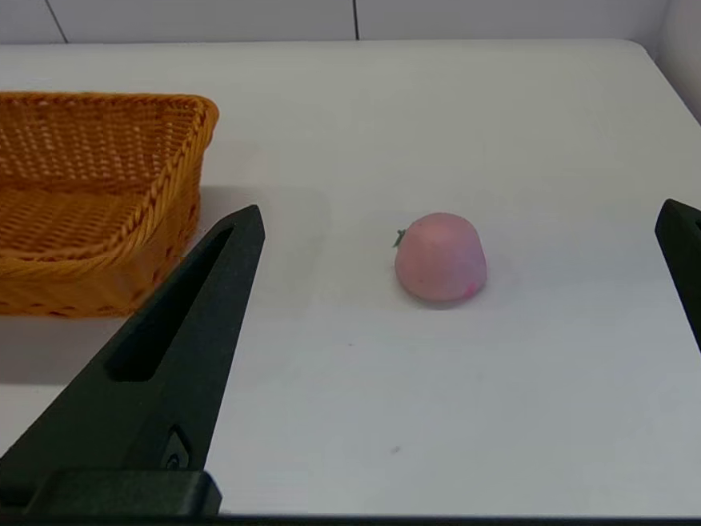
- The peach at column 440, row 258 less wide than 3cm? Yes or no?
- No.
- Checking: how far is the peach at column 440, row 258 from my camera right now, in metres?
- The estimated depth of the peach at column 440, row 258 from the camera is 0.299m.
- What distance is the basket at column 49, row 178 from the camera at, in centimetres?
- In camera coordinates, the basket at column 49, row 178 has a depth of 41.9cm.
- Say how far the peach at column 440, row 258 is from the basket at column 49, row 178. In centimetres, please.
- The distance of the peach at column 440, row 258 from the basket at column 49, row 178 is about 34.0cm.
